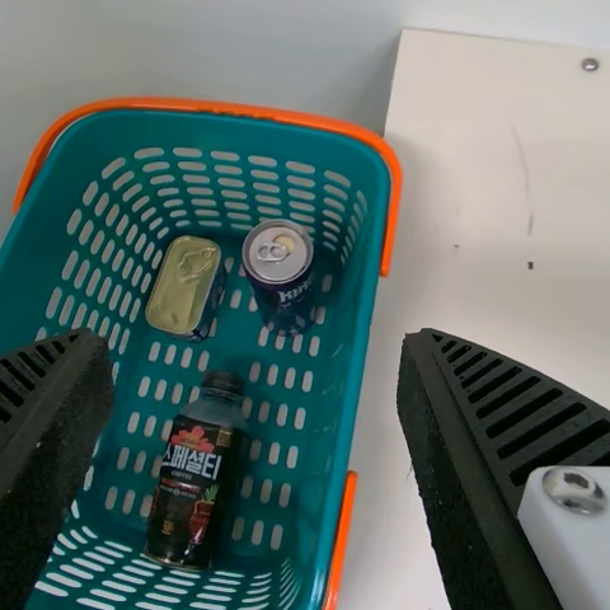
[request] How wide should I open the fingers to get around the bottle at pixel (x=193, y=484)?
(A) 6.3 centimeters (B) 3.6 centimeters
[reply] A
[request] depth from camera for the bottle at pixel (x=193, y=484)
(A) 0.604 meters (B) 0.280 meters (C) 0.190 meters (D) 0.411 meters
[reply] D
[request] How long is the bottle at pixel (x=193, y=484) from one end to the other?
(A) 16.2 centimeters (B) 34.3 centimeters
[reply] A
